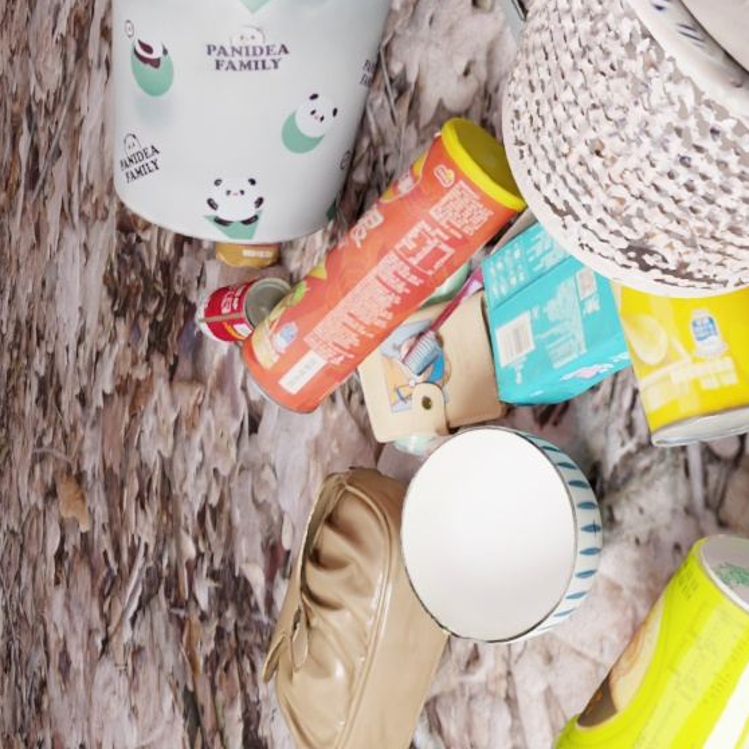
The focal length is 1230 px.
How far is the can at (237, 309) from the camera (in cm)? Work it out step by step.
Opposite edges: (272, 277), (214, 339)
True size across the line of sight ~ 7.8 cm
Apparent size = sqrt((272 - 214)**2 + (339 - 277)**2) = 85 px
Depth = focal length * true size / apparent size = 1230 * 7.8 / 85 = 112.9 cm
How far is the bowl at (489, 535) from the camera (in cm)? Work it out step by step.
Opposite edges: (497, 426), (497, 644)
True size across the line of sight ~ 12.2 cm
Apparent size = 644 - 426 = 218 px
Depth = focal length * true size / apparent size = 1230 * 12.2 / 218 = 68.8 cm
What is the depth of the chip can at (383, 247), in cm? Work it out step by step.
Opposite edges: (259, 389), (503, 146)
True size across the line of sight ~ 22.1 cm
Apparent size = sqrt((503 - 259)**2 + (389 - 146)**2) = 344 px
Depth = focal length * true size / apparent size = 1230 * 22.1 / 344 = 79.0 cm
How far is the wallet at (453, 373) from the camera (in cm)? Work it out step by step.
Opposite edges: (362, 392), (493, 359)
True size across the line of sight ~ 8.9 cm
Apparent size = sqrt((493 - 362)**2 + (392 - 359)**2) = 135 px
Depth = focal length * true size / apparent size = 1230 * 8.9 / 135 = 81.1 cm
